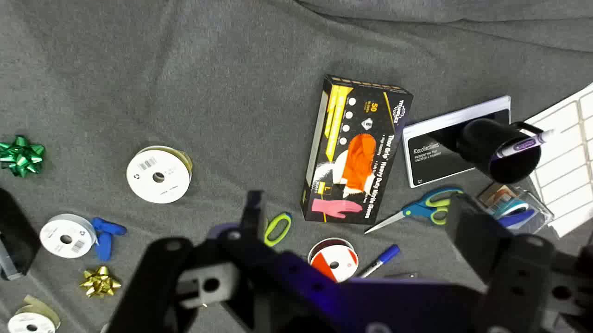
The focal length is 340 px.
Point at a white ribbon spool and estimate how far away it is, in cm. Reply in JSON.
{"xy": [66, 235], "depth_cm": 60.4}
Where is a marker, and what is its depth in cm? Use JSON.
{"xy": [392, 251], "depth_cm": 72.0}
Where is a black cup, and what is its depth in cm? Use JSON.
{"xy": [487, 135], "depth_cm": 54.9}
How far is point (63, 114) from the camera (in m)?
0.533
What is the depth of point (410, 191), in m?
0.671
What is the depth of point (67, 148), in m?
0.556
